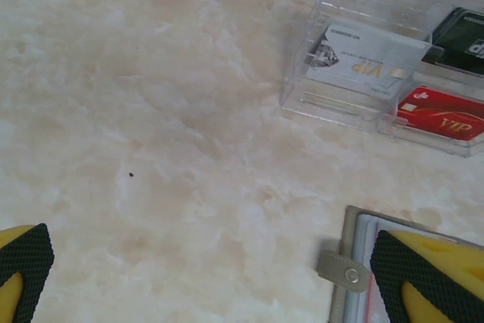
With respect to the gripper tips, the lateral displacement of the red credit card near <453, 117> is 22cm to the right.
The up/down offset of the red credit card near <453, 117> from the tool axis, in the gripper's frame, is 5cm down.
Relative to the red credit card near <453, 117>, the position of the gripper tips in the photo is lower.
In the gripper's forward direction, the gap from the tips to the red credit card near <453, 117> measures 21cm.
